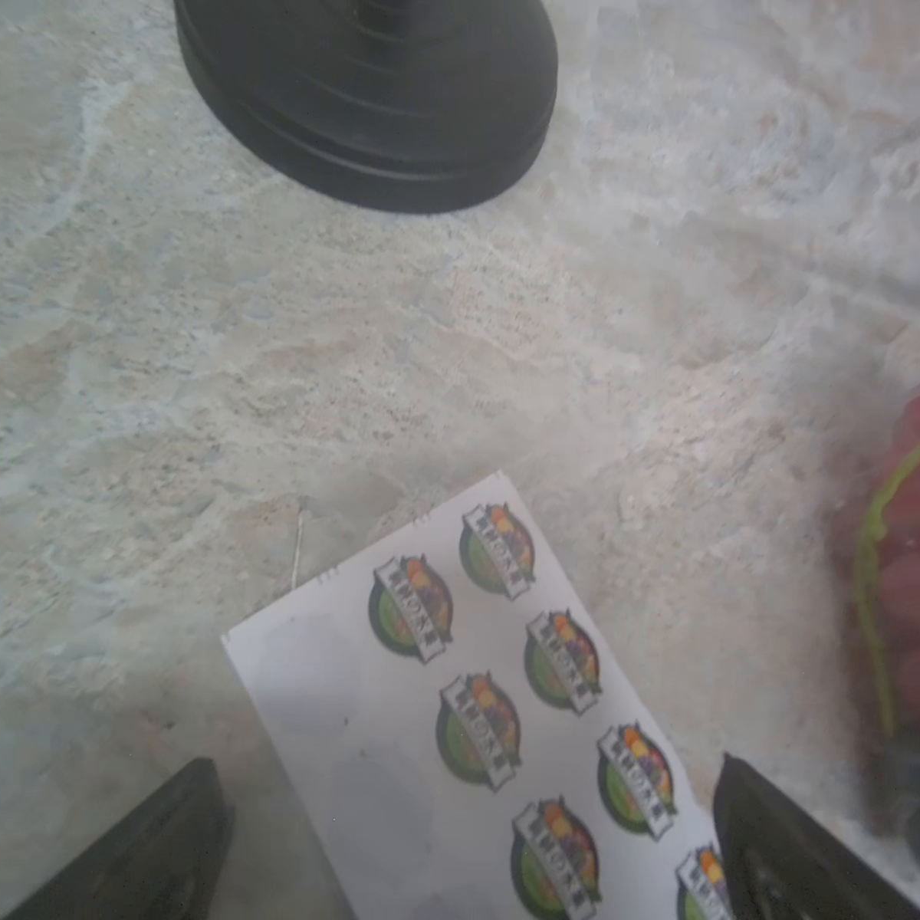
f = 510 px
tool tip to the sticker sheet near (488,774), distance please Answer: 16 mm.
